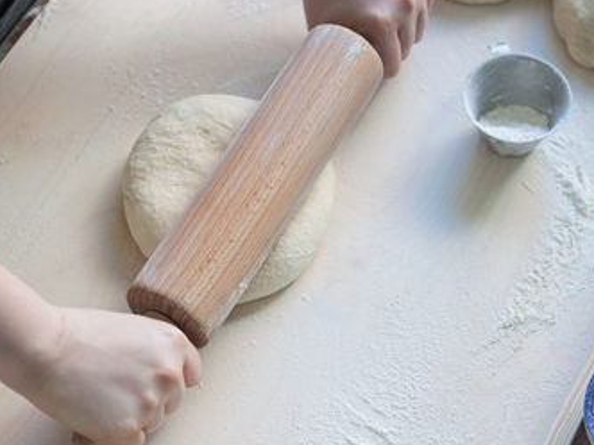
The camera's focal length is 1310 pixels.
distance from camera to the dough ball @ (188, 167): 932 mm
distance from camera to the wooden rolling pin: 874 mm
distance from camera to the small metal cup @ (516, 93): 988 mm
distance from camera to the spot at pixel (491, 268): 934 mm
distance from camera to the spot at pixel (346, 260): 943 mm
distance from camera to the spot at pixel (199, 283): 846 mm
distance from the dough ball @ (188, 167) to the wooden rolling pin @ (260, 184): 80 mm
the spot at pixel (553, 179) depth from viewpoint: 967 mm
